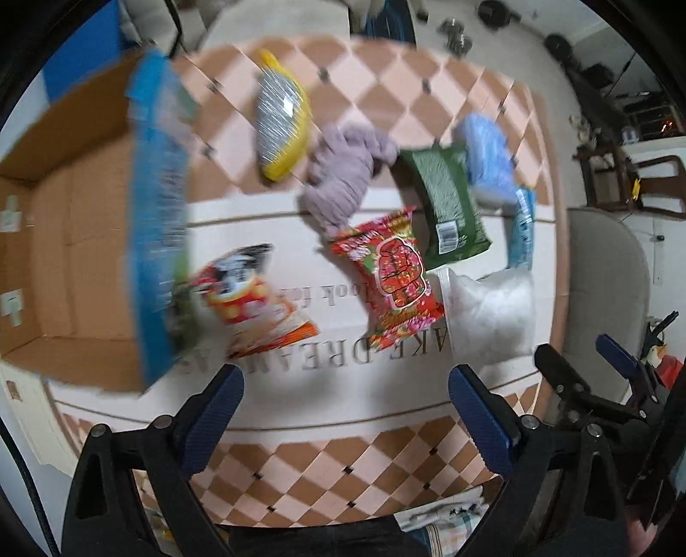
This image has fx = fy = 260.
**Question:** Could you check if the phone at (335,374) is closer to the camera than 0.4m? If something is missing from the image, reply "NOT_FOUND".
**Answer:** NOT_FOUND

**Question:** What distance separates the spot at pixel (349,269) from the green packet at (446,206)? If something is missing from the image, reply "NOT_FOUND".
**Answer:** ~0.107m.

**Question:** So is the lilac cloth further from the camera than 0.48m, would you say? If something is missing from the image, reply "NOT_FOUND".
**Answer:** No.

**Question:** the red packet at (390,274) further than 0.54m from cam
If something is missing from the image, reply "NOT_FOUND".
**Answer:** No.

**Question:** Point to a yellow packet, then give the depth in metres. If something is missing from the image, reply "NOT_FOUND".
**Answer:** (281,116), 0.186m

